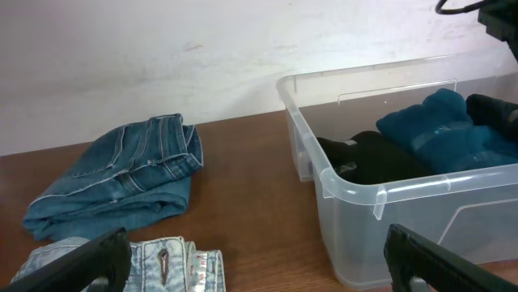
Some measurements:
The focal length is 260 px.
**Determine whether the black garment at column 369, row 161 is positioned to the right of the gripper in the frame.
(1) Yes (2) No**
1

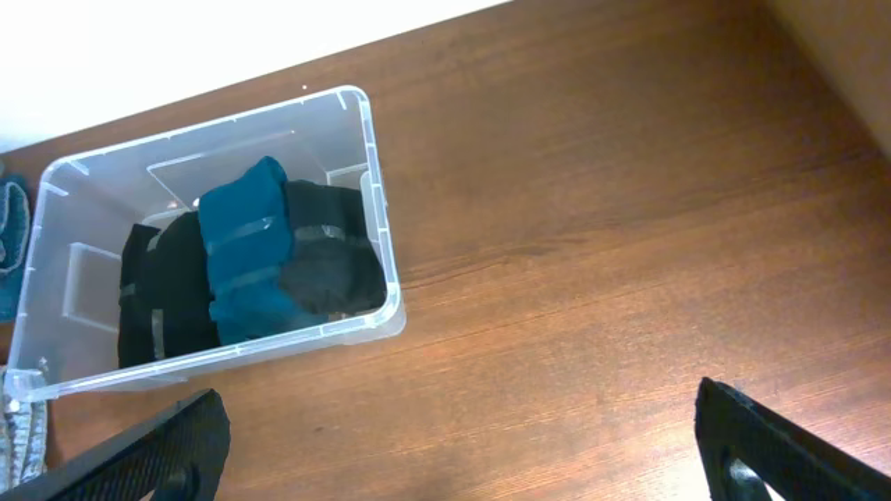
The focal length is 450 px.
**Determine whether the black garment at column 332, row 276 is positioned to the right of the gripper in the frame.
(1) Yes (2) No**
2

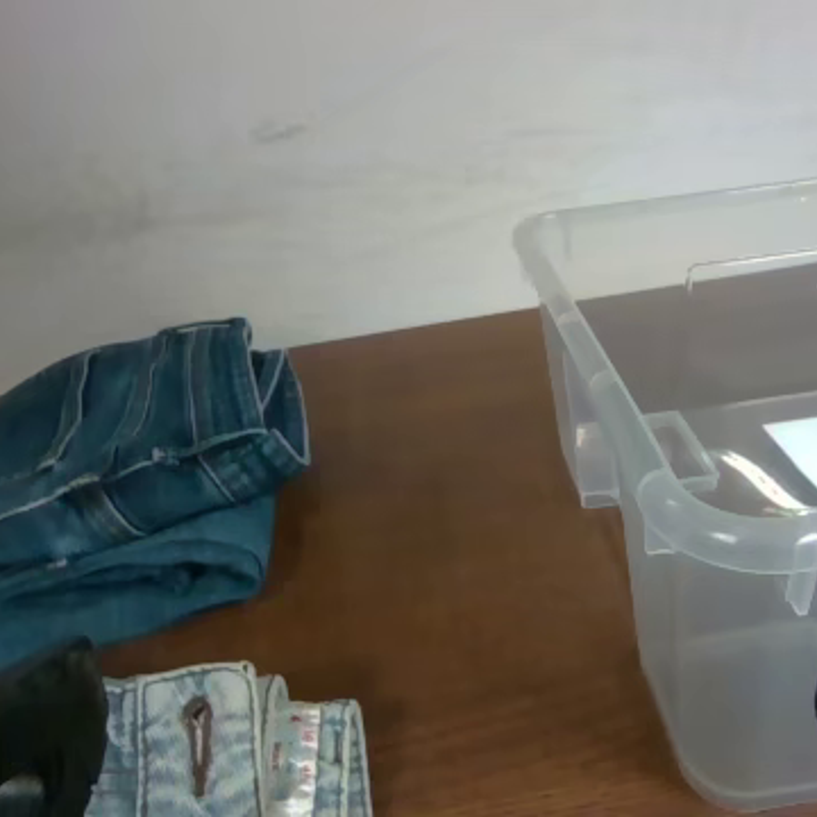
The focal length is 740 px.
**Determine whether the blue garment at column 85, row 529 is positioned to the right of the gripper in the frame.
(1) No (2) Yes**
1

